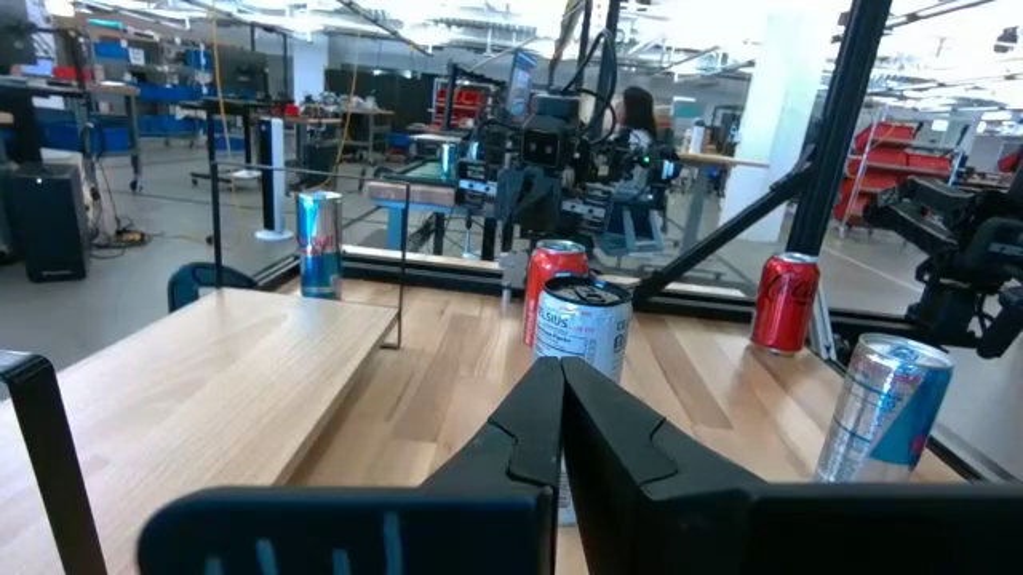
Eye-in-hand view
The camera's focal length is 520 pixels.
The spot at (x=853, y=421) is 7.9 cm above the work surface.
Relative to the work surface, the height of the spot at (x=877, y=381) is 11.2 cm.
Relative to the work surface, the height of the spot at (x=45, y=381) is 13.3 cm.
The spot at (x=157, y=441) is 0.0 cm above the work surface.
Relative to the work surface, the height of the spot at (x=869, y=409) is 9.2 cm.
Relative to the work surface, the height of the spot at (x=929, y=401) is 10.9 cm.
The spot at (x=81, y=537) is 8.4 cm above the work surface.
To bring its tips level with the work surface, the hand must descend 17.1 cm.
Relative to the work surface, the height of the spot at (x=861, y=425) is 7.9 cm.
